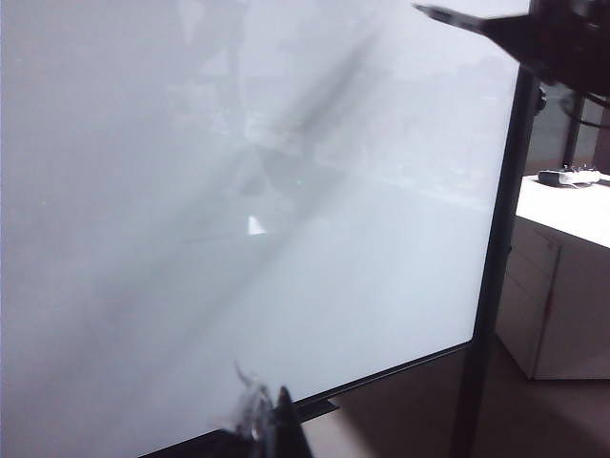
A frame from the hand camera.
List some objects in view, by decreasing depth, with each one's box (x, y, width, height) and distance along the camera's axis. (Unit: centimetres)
- white cabinet: [497, 177, 113, 202], 157.8 cm
- whiteboard: [2, 0, 516, 458], 53.3 cm

